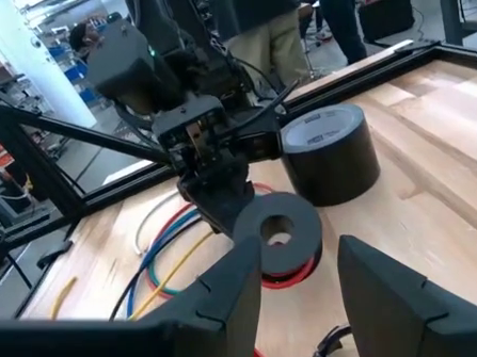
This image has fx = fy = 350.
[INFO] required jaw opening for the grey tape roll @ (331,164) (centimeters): 10.0
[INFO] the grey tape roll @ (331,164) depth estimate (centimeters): 36.5
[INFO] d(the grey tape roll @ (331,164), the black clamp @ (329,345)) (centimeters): 18.6
